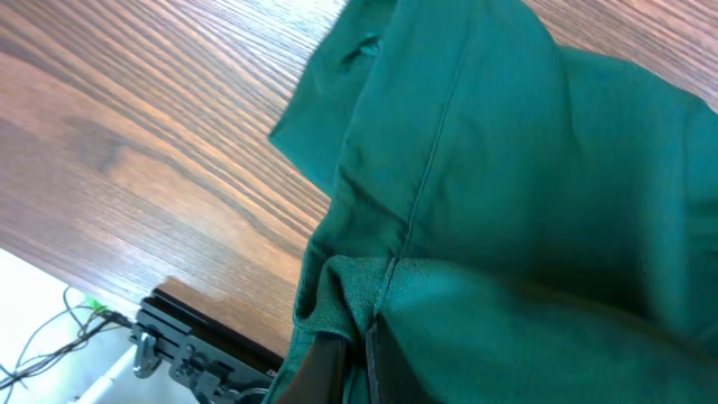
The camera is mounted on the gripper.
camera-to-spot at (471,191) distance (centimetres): 20.4
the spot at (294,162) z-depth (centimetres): 23.6
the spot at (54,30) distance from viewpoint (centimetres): 25.3
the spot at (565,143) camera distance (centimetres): 20.0
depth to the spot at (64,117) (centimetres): 27.9
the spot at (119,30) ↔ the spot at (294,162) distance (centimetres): 15.1
